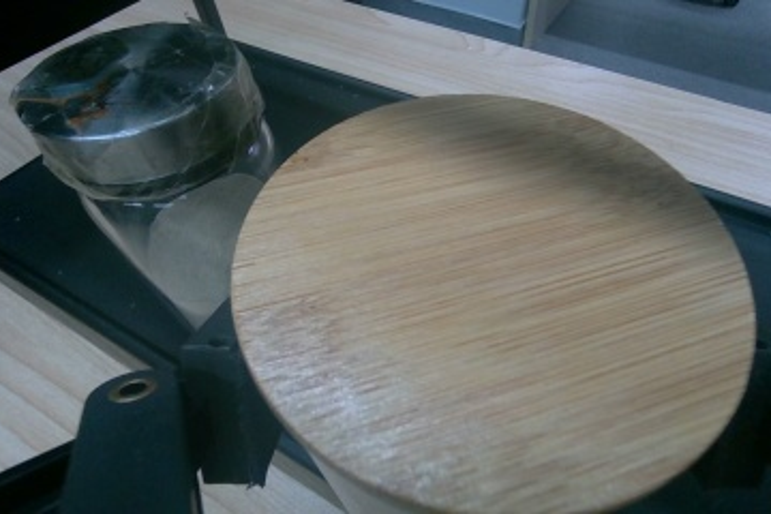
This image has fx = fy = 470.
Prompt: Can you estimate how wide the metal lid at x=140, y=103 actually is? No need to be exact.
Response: 5 cm.

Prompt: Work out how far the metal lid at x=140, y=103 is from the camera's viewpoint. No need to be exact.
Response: 11 cm.

